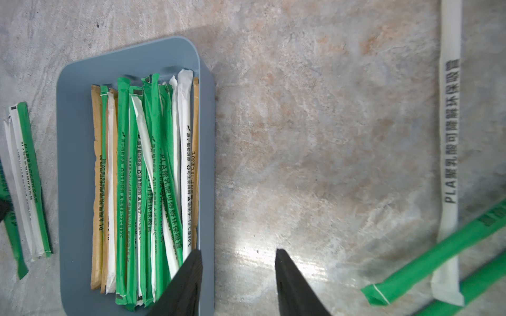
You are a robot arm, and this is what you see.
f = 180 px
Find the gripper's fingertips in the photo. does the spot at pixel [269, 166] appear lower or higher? The spot at pixel [269, 166] is higher in the photo.
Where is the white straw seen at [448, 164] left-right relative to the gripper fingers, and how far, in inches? Probably 5.7 in to the right.
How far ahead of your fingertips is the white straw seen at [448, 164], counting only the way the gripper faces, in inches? About 1.9 in along the axis.
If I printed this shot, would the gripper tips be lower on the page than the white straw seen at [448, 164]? Yes.
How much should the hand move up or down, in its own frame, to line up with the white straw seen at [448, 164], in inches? The gripper should go 1.1 in up.
